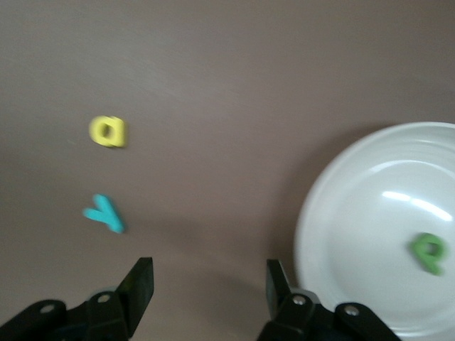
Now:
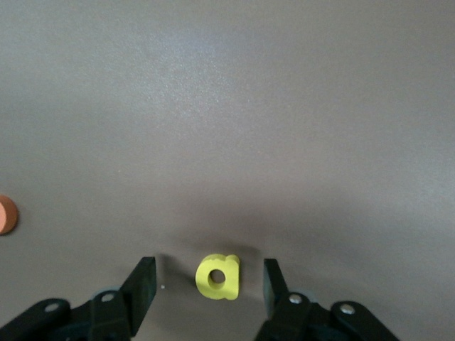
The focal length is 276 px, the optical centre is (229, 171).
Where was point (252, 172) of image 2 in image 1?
[132, 62]
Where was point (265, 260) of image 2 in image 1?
on the gripper
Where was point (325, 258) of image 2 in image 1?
[180, 120]
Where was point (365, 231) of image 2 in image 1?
[206, 101]
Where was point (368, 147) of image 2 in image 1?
[207, 45]
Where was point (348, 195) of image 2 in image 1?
[195, 77]
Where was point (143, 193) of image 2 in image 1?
[58, 77]
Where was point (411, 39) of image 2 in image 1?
out of view
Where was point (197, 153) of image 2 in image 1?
[96, 49]
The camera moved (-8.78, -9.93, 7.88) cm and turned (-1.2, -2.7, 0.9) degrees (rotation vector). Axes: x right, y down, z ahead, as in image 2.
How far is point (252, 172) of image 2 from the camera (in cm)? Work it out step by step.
Match in image 1: (132, 62)
Lens distortion: small
Without the rotation = (132, 62) rotated by (1.2, 2.7, -0.9) degrees = (144, 58)
Shift in y = 58 - 172 = -114 px
Pixels from centre = 58 - 171 = -113 px
Depth = (focal length * move down - pixels from centre * move ahead) / shift = (276 * (-9.93) - (-113) * 7.88) / (-114) = (-2740.68 - (-890.44)) / (-114) = -1850.24 / (-114) = 16.2 cm
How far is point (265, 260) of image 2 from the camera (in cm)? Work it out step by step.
Match in image 1: it moves with the camera, so can't triangulate
Depth by eye: about 15.0 cm
